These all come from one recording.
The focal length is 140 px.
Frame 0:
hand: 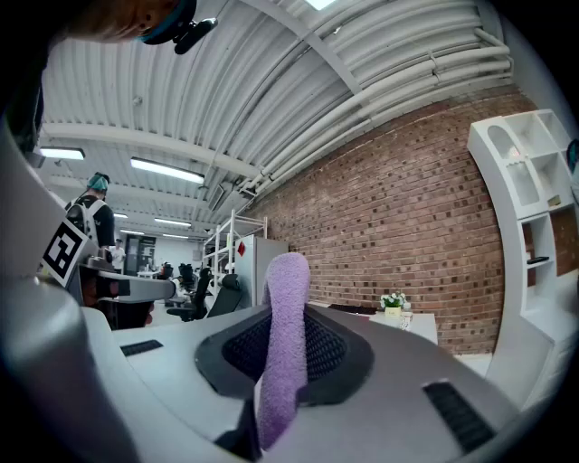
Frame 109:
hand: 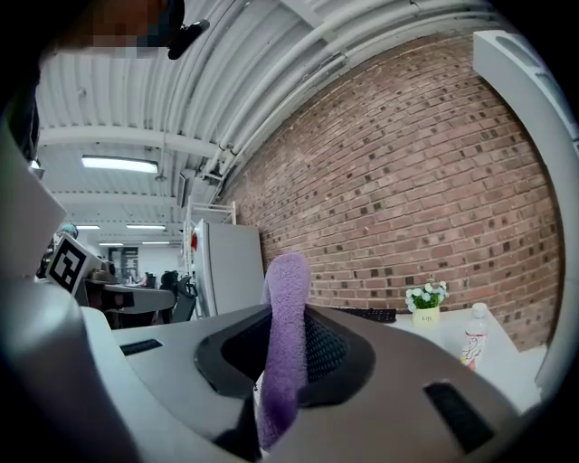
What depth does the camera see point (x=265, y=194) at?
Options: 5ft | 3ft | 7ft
5ft
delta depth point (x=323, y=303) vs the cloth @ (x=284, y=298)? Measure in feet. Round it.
3ft
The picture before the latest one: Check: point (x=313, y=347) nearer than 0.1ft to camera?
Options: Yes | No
No
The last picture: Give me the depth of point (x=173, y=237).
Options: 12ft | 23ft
12ft
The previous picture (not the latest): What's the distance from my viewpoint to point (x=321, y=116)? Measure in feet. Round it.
4ft
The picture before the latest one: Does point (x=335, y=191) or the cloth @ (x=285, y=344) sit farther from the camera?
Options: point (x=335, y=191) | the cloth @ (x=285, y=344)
point (x=335, y=191)
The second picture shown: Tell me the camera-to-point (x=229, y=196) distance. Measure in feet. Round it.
7ft
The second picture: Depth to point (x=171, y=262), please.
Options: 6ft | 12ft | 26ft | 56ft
12ft
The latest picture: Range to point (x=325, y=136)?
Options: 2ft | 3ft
3ft
